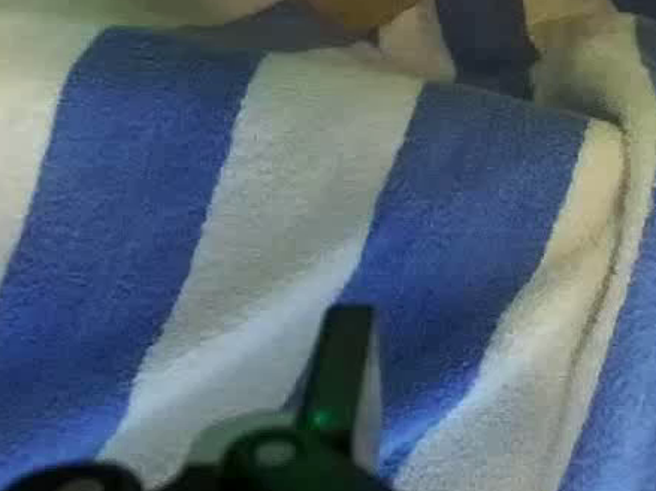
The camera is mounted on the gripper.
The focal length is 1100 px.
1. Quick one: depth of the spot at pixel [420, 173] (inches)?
The range from the camera to the spot at pixel [420, 173] is 17.2 in.
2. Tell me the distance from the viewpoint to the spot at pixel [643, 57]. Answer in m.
From the viewpoint of this photo, the spot at pixel [643, 57] is 0.505 m away.
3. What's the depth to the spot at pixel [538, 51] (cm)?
The spot at pixel [538, 51] lies at roughly 71.6 cm from the camera.
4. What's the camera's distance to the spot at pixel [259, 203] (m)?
The z-distance from the camera to the spot at pixel [259, 203] is 0.450 m.
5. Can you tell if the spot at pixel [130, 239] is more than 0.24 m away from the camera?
Yes.
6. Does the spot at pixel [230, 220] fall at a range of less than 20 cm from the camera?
No.
